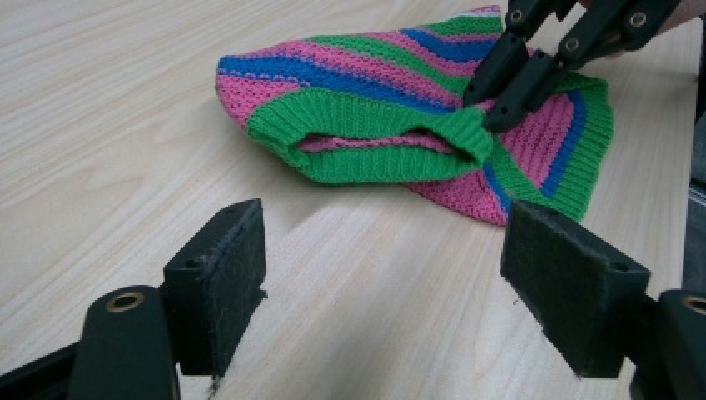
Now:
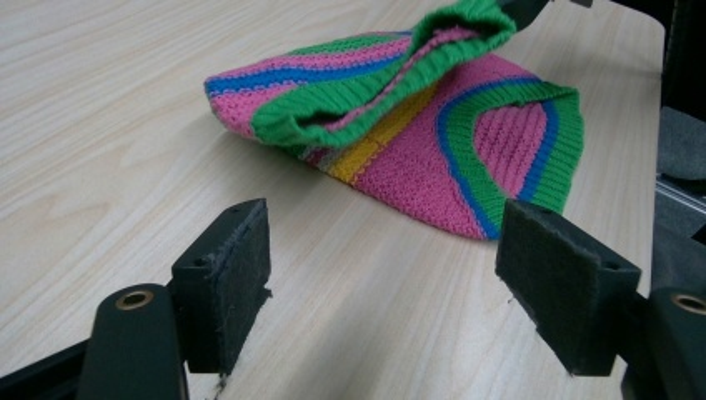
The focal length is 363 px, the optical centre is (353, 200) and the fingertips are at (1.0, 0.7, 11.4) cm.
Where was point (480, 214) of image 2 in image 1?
[505, 200]
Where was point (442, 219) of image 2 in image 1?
[466, 204]
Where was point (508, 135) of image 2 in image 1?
[534, 123]
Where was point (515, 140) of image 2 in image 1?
[541, 128]
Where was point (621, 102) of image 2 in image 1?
[654, 98]
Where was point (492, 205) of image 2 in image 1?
[517, 192]
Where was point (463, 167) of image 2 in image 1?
[488, 154]
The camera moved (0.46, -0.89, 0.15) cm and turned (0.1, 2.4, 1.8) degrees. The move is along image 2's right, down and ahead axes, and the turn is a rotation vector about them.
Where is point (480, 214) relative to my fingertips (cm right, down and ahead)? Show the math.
Same point in image 1: (505, 200)
Lens distortion: small
With the camera's turn undone = (505, 200) rotated by (-0.1, -2.4, -1.8) degrees = (487, 196)
Disparity in y = 196 - 214 = -18 px
Pixels from centre = 196 - 200 = -4 px
Depth = (focal length · move down - pixels from centre · move ahead) / disparity = (363 · (-0.89) - (-4) · 0.15) / (-18) = (-323.07 - (-0.6)) / (-18) = -322.47 / (-18) = 17.9 cm
Right of the camera = (x - centre x) · depth / focal length = (480 - 353) · 17.9 / 363 = 6.3 cm
Down from the camera = (y - centre y) · depth / focal length = (214 - 200) · 17.9 / 363 = 0.7 cm
From the fingertips = (right, down, depth) - fingertips = (6.3, 0.7, 17.9) - (1.0, 0.7, 11.4) = (5.3, 0.0, 6.5) cm
Between the fingers? no
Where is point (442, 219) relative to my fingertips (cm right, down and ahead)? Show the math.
Same point in image 1: (466, 204)
Lens distortion: small
With the camera's turn undone = (466, 204) rotated by (-0.1, -2.4, -1.8) degrees = (450, 201)
Disparity in y = 201 - 219 = -18 px
Pixels from centre = 201 - 200 = 1 px
Depth = (focal length · move down - pixels from centre · move ahead) / disparity = (363 · (-0.89) - 1 · 0.15) / (-18) = (-323.07 - 0.15) / (-18) = -323.22 / (-18) = 18.0 cm
Right of the camera = (x - centre x) · depth / focal length = (442 - 353) · 18.0 / 363 = 4.4 cm
Down from the camera = (y - centre y) · depth / focal length = (219 - 200) · 18.0 / 363 = 0.9 cm
From the fingertips = (right, down, depth) - fingertips = (4.4, 0.9, 18.0) - (1.0, 0.7, 11.4) = (3.4, 0.2, 6.6) cm
Between the fingers? no
